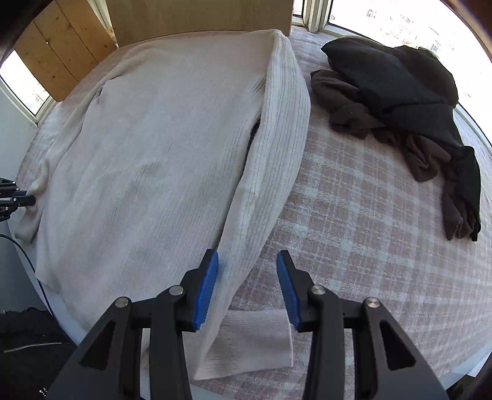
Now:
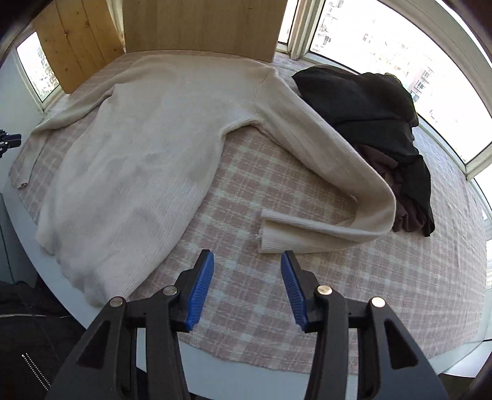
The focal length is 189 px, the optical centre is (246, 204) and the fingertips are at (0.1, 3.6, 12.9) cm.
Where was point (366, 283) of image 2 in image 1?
[421, 307]
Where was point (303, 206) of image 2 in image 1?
[361, 223]
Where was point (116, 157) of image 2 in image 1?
[108, 171]
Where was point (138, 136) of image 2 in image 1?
[132, 141]
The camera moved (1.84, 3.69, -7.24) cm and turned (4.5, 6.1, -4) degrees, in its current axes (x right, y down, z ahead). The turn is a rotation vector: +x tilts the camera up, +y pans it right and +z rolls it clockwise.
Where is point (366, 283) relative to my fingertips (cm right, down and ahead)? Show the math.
Match in image 1: (421, 307)
Lens distortion: too large to triangulate
Estimated depth ≈ 20.8 cm
Right of the camera ≈ 16.7 cm
Down from the camera ≈ 11.0 cm
Offset = (right, down, depth) - fingertips = (16.7, 11.0, 20.8) - (0.1, 3.6, 12.9) = (16.6, 7.4, 7.9) cm
Would the fingertips close on that exact spot? no
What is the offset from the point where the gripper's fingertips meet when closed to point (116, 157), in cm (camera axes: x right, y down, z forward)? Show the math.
Match in image 1: (108, 171)
Lens distortion: large, but it has little effect on this depth
Without the rotation = (108, 171) rotated by (-4.5, -6.1, 4) degrees = (79, 173)
Disparity in x = 79 - 116 = -37 px
Pixels from centre = 79 - 246 = -167 px
Depth = (focal length × move right - pixels from centre × move ahead) / disparity = (189 × 1.84 - (-167) × (-7.24)) / (-37) = (347.76 - 1209.08) / (-37) = -861.32 / (-37) = 23.3 cm
Right of the camera ≈ -19.9 cm
Down from the camera ≈ -7.2 cm
Offset = (right, down, depth) - fingertips = (-19.9, -7.2, 23.3) - (0.1, 3.6, 12.9) = (-20.0, -10.8, 10.4) cm
Would the fingertips close on that exact spot? no
